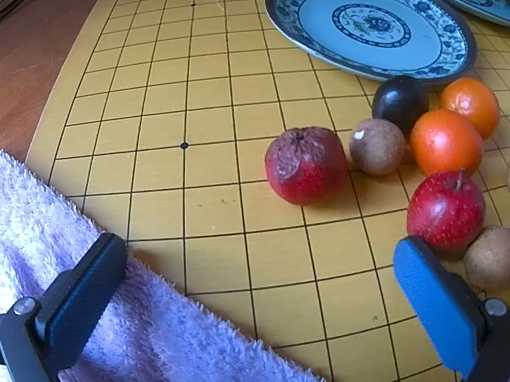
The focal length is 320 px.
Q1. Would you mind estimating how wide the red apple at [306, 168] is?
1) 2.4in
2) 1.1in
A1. 2) 1.1in

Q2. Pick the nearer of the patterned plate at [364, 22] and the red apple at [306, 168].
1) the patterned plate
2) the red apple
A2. 2) the red apple

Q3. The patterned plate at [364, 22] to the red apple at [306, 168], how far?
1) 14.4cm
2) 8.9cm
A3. 1) 14.4cm

